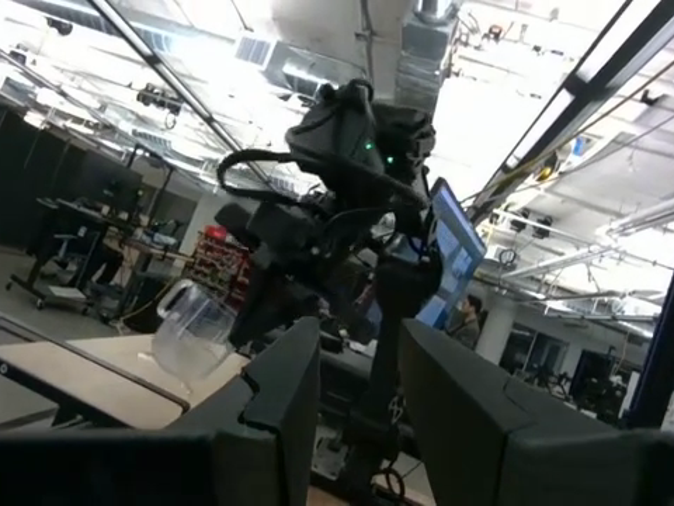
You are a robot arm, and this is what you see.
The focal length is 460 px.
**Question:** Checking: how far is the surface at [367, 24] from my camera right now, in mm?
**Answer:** Roughly 3148 mm.

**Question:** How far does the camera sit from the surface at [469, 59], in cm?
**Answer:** About 319 cm.

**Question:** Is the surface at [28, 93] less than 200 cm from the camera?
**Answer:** no

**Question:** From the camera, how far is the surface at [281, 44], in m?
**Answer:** The surface at [281, 44] sits about 3.77 m away.

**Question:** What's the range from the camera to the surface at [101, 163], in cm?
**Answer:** Around 468 cm.

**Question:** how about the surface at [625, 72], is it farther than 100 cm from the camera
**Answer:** yes

